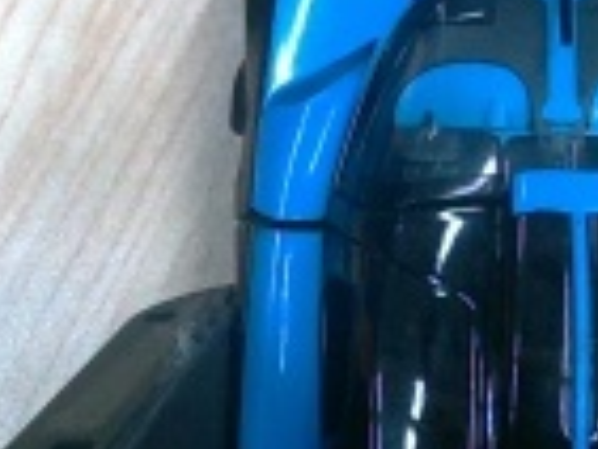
Let me know whether the blue toy car seen at (557, 302) is farther from the camera than 6.6 inches.
[1] Yes
[2] No
[2] No
How far is the surface at (405, 396) from where the picture was taken?
3 inches
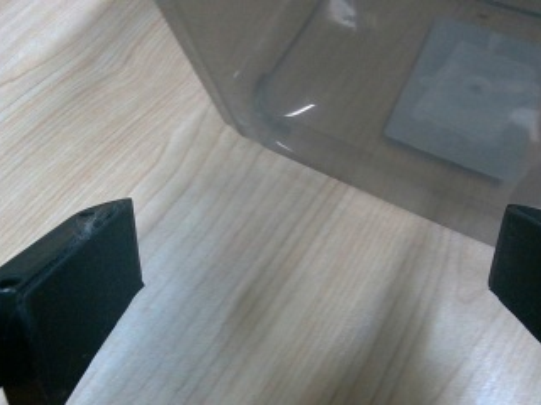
Let me know whether the surface at (333, 289) is farther from the camera than 4 inches.
[1] Yes
[2] No
[1] Yes
How far is the container wall seen at (396, 108) from where the picture was taken?
[1] 4 inches
[2] 6 inches
[3] 2 inches
[2] 6 inches
